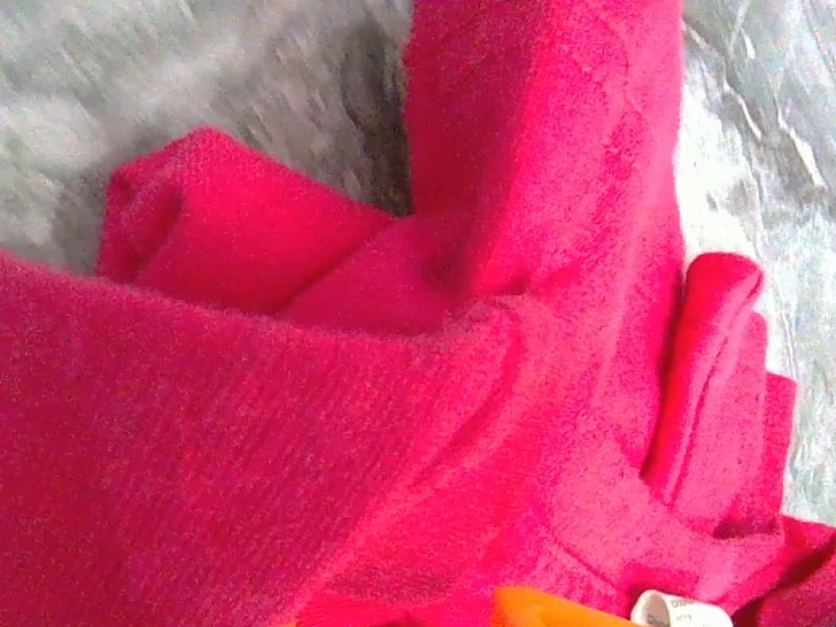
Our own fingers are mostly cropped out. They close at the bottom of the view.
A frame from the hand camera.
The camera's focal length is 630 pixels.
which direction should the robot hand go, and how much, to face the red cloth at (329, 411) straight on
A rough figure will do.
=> 1 cm to the left, 4 cm up.
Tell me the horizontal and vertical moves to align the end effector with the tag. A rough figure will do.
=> 6 cm to the right, 3 cm down.
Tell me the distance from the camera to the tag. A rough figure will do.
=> 13 cm.
